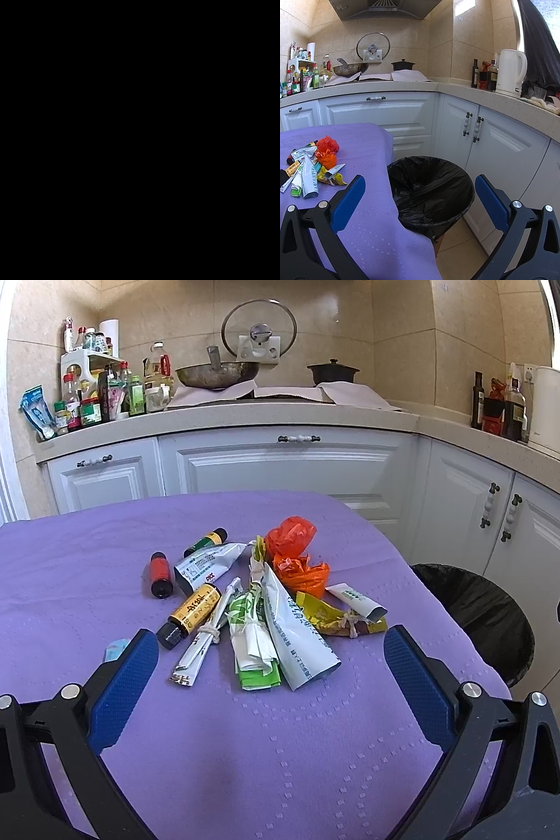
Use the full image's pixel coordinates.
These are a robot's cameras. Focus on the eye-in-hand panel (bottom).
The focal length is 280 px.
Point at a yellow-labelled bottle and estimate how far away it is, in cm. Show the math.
Location: (192, 615)
Endpoints: (179, 606), (198, 626)
Size in the image = √((198 - 179)² + (626 - 606)²) = 28 px
Physical size ≈ 2.4 cm
Distance from the camera = focal length × physical size / size in the image = 280 × 2.4 / 28 = 24.0 cm
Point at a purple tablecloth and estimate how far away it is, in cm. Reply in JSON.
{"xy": [39, 576], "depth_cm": 29.6}
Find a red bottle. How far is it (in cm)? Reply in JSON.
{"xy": [160, 574], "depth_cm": 27.6}
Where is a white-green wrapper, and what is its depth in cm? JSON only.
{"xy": [299, 634], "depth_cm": 19.8}
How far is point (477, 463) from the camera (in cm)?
54.3
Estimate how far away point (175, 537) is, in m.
0.385
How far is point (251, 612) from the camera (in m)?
0.215
